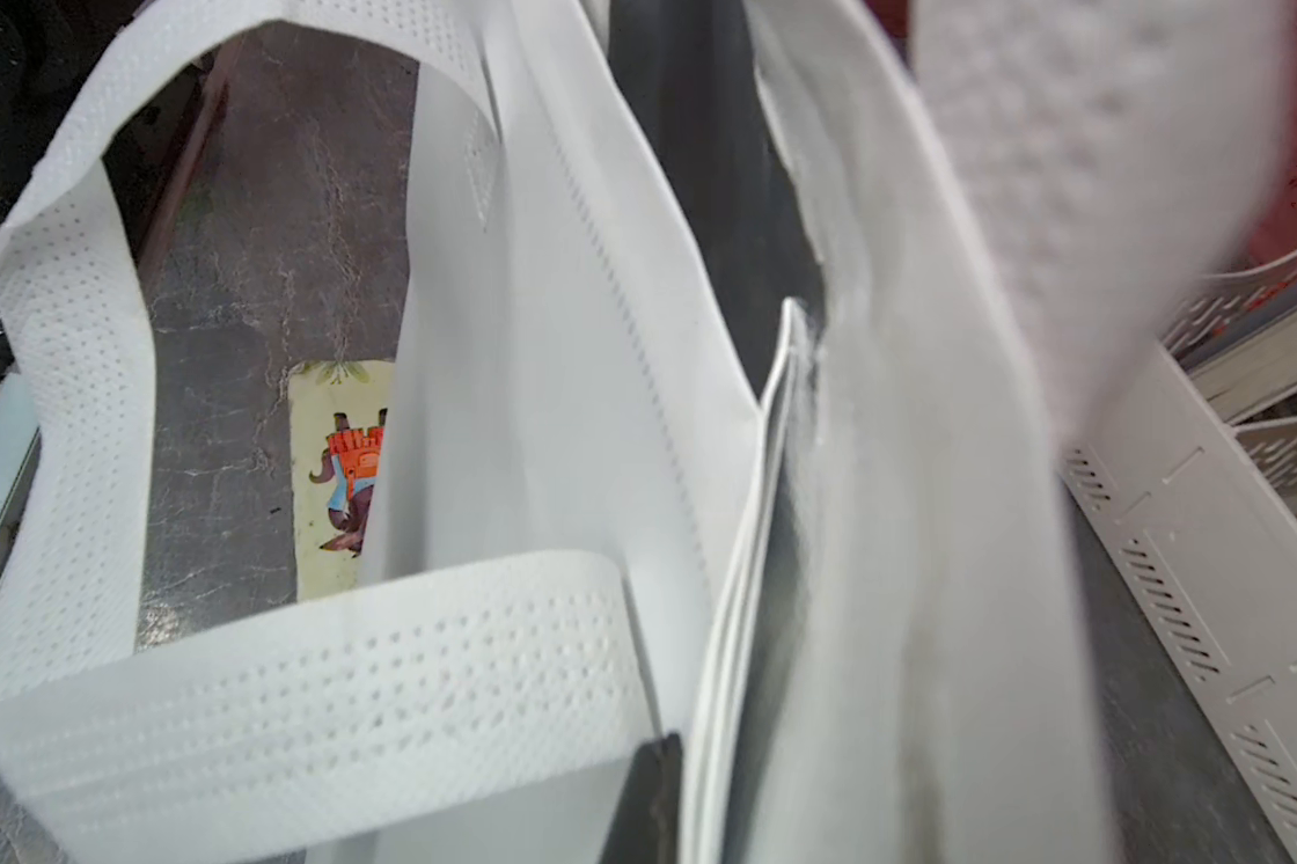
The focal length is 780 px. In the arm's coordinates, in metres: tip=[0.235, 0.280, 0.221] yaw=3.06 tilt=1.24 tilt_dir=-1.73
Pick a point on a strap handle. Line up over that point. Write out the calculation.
Strap handle: at (319, 720)
Spot straight below the gripper: (684, 788)
Offset right in the image ≈ -0.043 m
Offset up in the image ≈ 0.002 m
Image right, in the arm's axes = (cos(yaw), sin(yaw)) = (cos(3.06), sin(3.06)) = (-0.997, 0.082)
Image up, in the arm's axes = (-sin(yaw), cos(yaw)) = (-0.082, -0.997)
Move = offset right × image right + offset up × image up = -0.043 × (-0.997, 0.082) + 0.002 × (-0.082, -0.997) = (0.043, -0.006) m
New position = tip + move = (0.235, 0.280) + (0.043, -0.006) = (0.278, 0.274) m
Distance to move = √(0.043² + (-0.006)²) = 0.043 m
Already lined up (within 0.02 m)? 0.043 ≥ 0.02, so no
